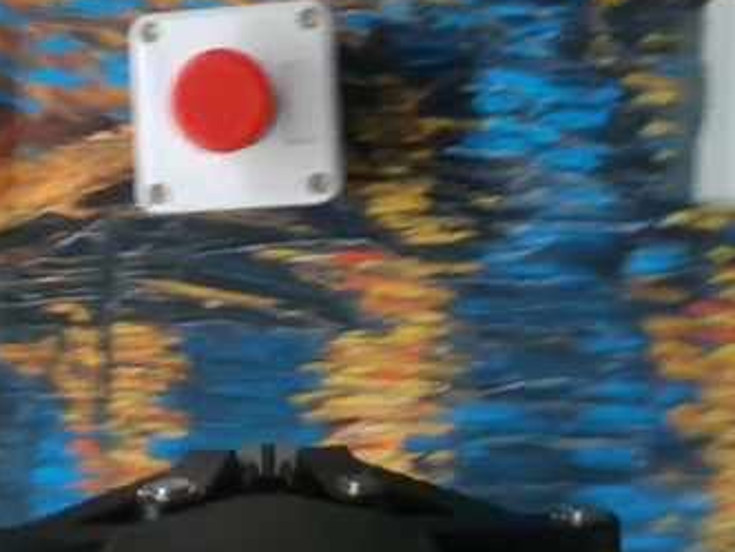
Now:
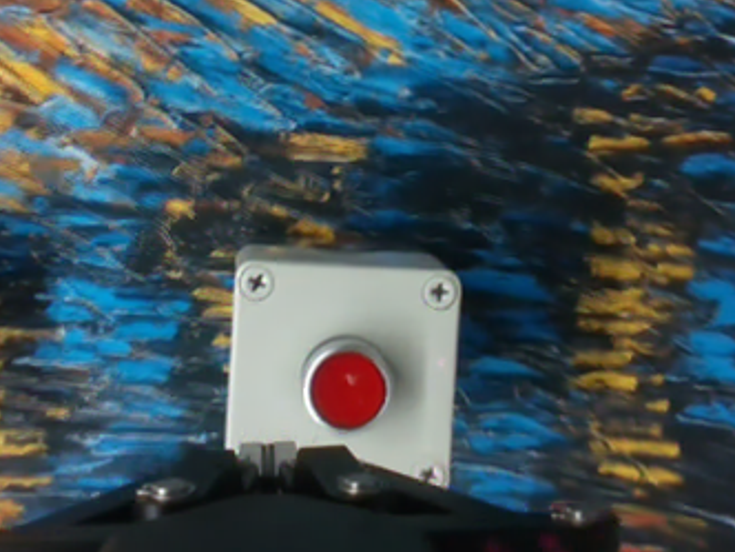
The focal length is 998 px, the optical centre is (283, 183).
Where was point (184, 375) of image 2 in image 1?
[616, 162]
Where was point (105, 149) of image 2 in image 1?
out of view
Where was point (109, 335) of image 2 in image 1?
[538, 123]
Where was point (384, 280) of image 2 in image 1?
out of view
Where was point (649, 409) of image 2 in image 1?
out of view
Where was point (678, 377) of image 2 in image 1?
out of view
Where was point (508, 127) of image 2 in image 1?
out of view
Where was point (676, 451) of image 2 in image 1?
out of view
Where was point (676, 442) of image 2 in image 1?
out of view
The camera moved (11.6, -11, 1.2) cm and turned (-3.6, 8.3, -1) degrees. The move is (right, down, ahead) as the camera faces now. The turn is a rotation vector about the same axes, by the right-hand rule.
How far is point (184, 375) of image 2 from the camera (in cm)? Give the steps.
Same point in image 1: (616, 162)
Lens distortion: small
With the camera's turn undone = (616, 162) rotated by (3.6, -8.3, 1) degrees = (463, 105)
Parallax in x = 463 - 184 = 279 px
Pixels from centre = 463 - 283 = 180 px
Depth = (focal length * move right - pixels from centre * move ahead) / parallax = (998 * 11.6 - 180 * 1.2) / 279 = (11576.8 - 216) / 279 = 11360.8 / 279 = 40.7 cm
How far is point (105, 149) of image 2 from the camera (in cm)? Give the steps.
Same point in image 1: out of view, so can't triangulate
Depth ≈ 40.0 cm
